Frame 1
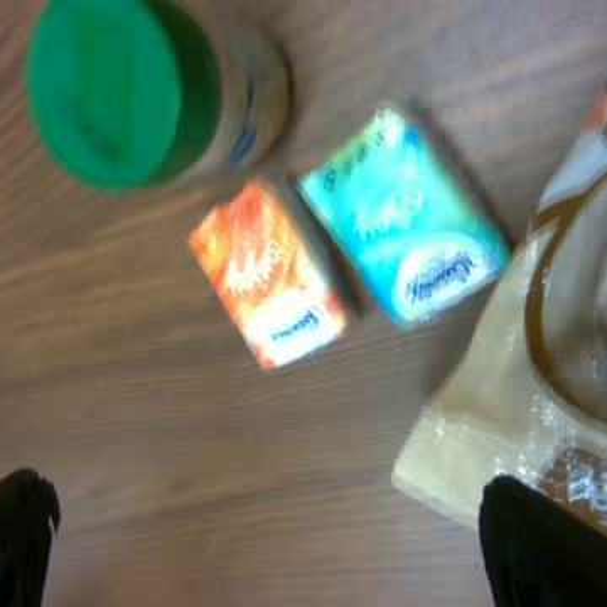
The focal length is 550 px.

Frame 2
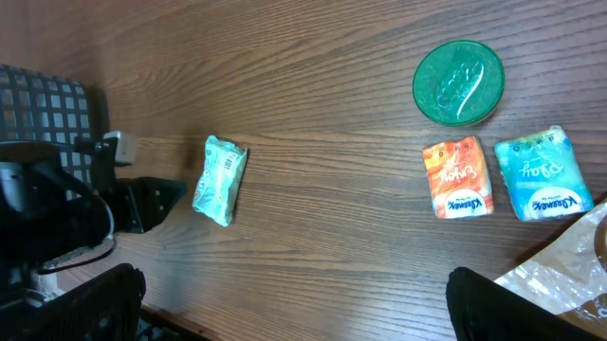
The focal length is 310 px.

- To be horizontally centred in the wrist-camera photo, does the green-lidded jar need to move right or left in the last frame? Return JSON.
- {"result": "left"}
